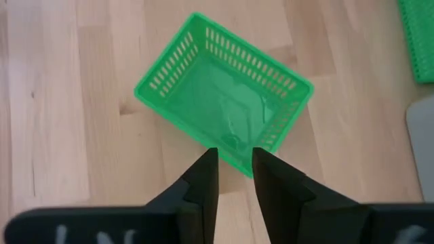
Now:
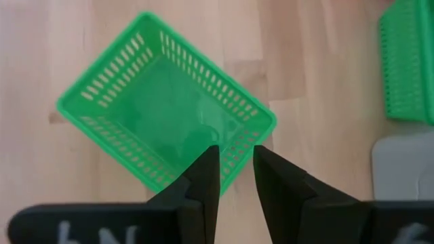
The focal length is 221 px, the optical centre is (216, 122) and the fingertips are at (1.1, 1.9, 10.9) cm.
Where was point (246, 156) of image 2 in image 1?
[286, 129]
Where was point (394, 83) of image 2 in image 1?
[419, 50]
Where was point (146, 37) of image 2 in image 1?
[194, 34]
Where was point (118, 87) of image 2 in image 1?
[173, 79]
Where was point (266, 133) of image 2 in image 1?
[303, 102]
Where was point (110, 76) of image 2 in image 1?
[169, 69]
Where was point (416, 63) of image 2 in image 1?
out of view
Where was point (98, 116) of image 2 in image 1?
[159, 104]
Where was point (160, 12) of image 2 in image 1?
[205, 12]
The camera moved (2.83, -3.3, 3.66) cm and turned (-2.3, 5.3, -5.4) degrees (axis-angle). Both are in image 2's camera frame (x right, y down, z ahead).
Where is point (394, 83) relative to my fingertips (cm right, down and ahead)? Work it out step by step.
Same point in image 1: (419, 50)
Lens distortion: small
With the camera's turn undone = (419, 50) rotated by (2.3, -5.3, 5.4) degrees = (392, 63)
Shift in y = 63 − 83 = -20 px
Pixels from centre = 63 − 122 = -59 px
Depth = (focal length × move down − pixels from centre × move ahead) / shift = (221 × (-3.3) − (-59) × 3.66) / (-20) = (-729.3 − (-215.94)) / (-20) = -513.36 / (-20) = 25.7 cm
Right of the camera ≈ 21.0 cm
Down from the camera ≈ -4.6 cm
From the fingertips = (right, down, depth) − fingertips = (21.0, -4.6, 25.7) − (1.1, 1.9, 10.9) = (19.9, -6.5, 14.8) cm
Between the fingers? no
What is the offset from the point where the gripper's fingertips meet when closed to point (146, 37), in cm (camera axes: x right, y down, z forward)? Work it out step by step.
Same point in image 1: (194, 34)
Lens distortion: small
With the camera's turn undone = (194, 34) rotated by (2.3, -5.3, 5.4) degrees = (182, 20)
Shift in x = 182 − 146 = 36 px
Pixels from centre = 182 − 216 = -34 px
Depth = (focal length × move right − pixels from centre × move ahead) / shift = (221 × 2.83 − (-34) × 3.66) / 36 = (625.43 − (-124.44)) / 36 = 749.87 / 36 = 20.8 cm
Right of the camera = (x − centre x) × depth / focal length = (146 − 216) × 20.8 / 221 = -6.6 cm
Down from the camera = (y − centre y) × depth / focal length = (37 − 122) × 20.8 / 221 = -8.0 cm
From the fingertips = (right, down, depth) − fingertips = (-6.6, -8.0, 20.8) − (1.1, 1.9, 10.9) = (-7.7, -9.9, 9.9) cm
Between the fingers? no
